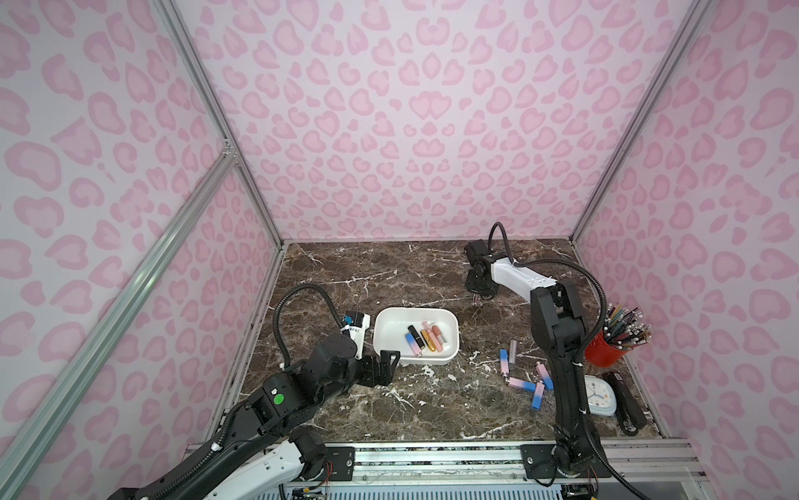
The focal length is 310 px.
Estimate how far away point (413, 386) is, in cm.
87.3
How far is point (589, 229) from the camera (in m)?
1.20
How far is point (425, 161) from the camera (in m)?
1.03
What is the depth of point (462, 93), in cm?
87.0
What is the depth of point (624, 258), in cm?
101.8
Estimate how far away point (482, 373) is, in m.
0.90
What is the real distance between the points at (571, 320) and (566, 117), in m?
0.63
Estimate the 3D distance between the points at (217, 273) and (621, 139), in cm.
128.6
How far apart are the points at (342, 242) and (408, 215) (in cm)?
28.7
